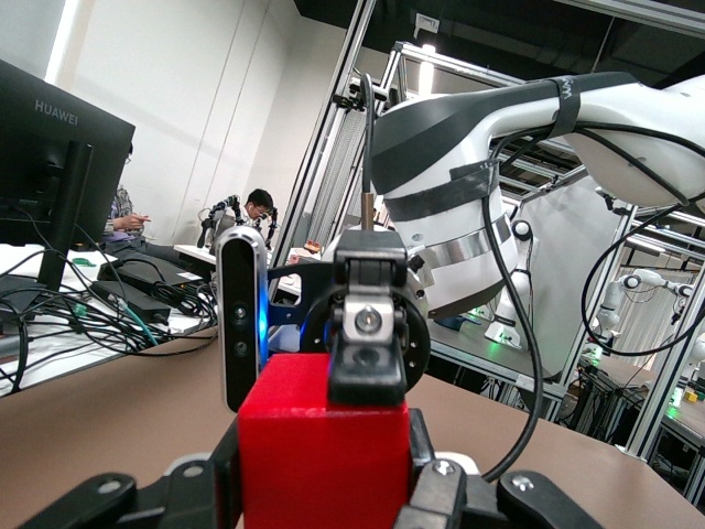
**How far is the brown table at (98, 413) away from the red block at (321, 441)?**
59 cm

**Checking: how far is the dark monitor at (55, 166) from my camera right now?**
88 cm

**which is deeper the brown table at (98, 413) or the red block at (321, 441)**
the brown table

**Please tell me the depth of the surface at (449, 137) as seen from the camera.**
36 cm

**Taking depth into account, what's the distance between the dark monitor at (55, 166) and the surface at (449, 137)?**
87 cm

